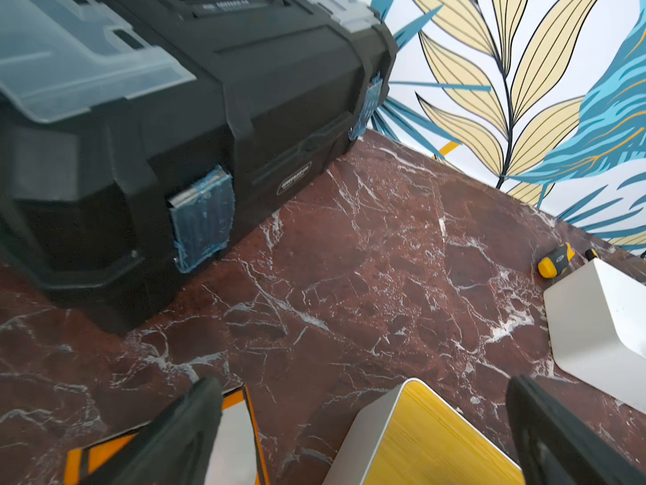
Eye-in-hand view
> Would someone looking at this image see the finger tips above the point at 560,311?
no
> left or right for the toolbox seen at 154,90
left
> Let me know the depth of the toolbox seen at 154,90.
16.6 centimeters
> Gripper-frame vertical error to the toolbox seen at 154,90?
up by 7.2 centimeters
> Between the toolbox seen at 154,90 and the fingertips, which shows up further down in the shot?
the fingertips
